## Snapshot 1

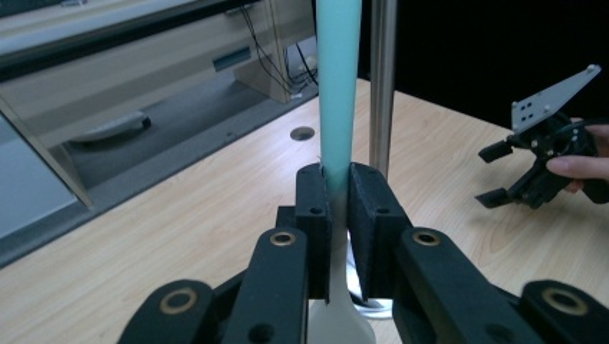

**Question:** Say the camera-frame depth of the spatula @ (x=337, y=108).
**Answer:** It's about 0.087 metres away.

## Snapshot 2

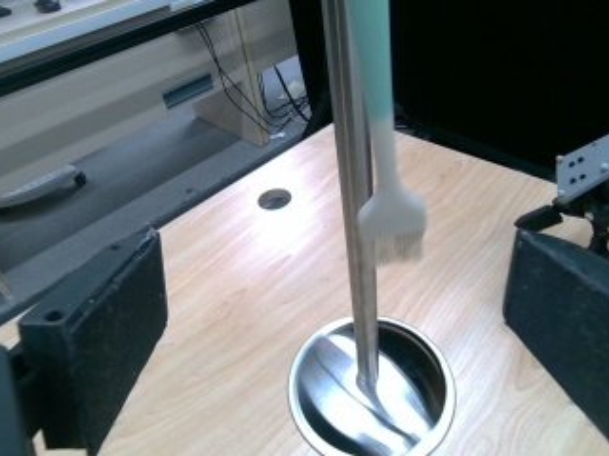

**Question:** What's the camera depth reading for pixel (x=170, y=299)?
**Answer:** About 0.484 metres.

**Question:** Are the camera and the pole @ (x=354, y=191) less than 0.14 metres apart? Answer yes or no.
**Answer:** no

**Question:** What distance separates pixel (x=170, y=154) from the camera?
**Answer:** That's 1.996 metres.

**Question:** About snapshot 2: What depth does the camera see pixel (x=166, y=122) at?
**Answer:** 2.280 metres from the camera.

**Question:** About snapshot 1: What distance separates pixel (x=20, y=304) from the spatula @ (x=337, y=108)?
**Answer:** Just about 0.530 metres.

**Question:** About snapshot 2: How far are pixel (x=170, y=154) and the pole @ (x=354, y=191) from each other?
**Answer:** Close to 1.932 metres.

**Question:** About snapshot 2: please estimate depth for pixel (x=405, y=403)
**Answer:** It's roughly 0.356 metres from the lens.

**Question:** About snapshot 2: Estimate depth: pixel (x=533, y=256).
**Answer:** Pixel (x=533, y=256) sits about 0.088 metres away.

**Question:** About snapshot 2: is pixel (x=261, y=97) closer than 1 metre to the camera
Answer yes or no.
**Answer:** no

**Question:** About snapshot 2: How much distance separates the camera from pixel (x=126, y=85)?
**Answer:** 1.418 metres from the camera.

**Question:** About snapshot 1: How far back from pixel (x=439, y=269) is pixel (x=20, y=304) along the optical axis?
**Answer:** About 0.345 metres further away.

